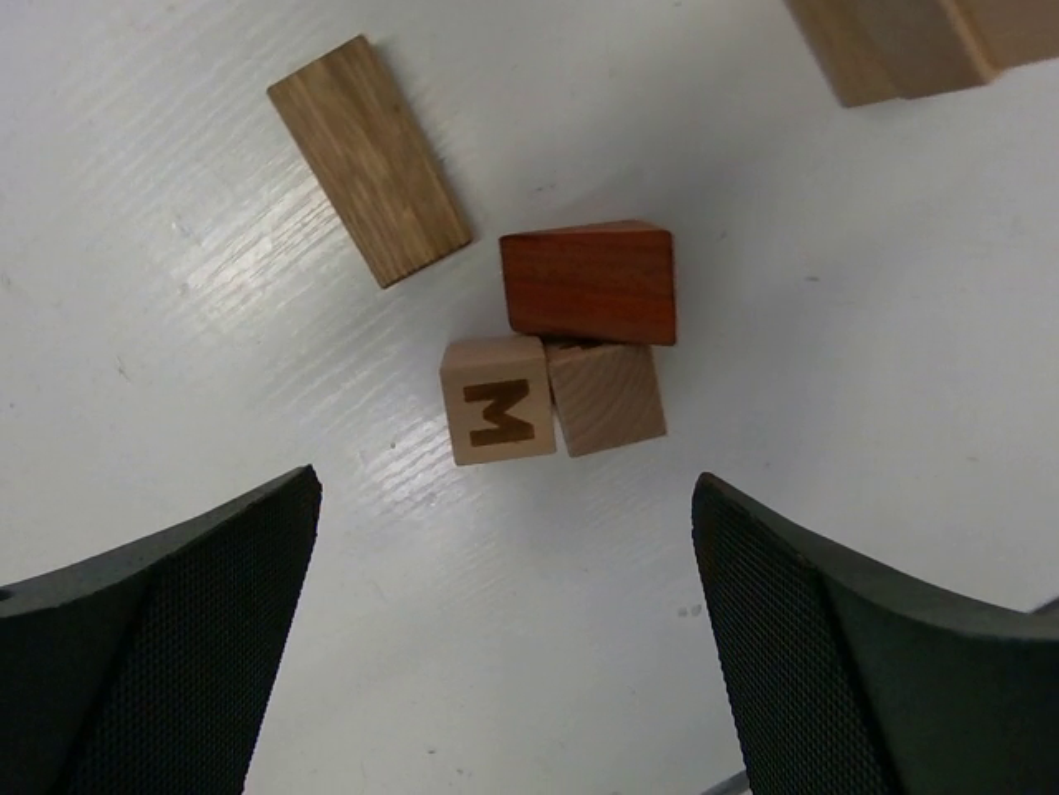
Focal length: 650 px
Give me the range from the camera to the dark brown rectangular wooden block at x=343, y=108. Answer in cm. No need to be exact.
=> About 17 cm.
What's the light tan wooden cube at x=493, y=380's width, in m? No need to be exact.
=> About 0.03 m.
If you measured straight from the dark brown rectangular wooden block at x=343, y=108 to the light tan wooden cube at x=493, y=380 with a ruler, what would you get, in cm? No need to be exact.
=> About 8 cm.
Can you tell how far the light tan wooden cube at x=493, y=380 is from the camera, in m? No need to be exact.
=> About 0.18 m.
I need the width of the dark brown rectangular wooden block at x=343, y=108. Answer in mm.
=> About 30 mm.
